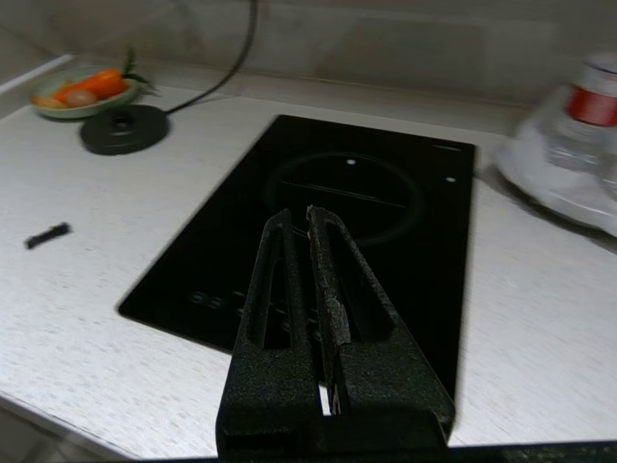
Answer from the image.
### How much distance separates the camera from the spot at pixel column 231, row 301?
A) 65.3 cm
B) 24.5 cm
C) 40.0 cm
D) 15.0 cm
C) 40.0 cm

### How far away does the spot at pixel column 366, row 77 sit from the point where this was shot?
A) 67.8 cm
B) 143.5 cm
A) 67.8 cm

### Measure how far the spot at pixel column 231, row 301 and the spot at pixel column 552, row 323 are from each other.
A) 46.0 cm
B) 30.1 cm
B) 30.1 cm

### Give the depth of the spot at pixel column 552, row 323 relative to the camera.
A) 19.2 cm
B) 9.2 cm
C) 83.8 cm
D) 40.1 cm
D) 40.1 cm

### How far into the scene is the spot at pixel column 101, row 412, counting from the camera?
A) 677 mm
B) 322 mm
B) 322 mm

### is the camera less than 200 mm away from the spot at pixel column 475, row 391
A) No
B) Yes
A) No

